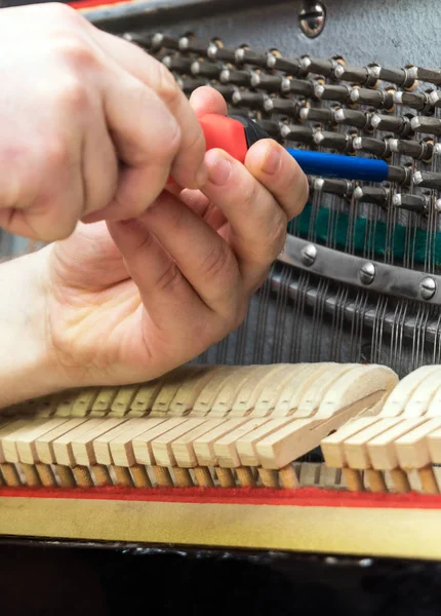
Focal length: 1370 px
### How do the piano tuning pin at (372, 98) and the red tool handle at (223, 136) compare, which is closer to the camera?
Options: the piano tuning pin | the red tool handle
the red tool handle

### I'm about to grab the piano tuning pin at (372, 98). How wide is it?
0.8 cm.

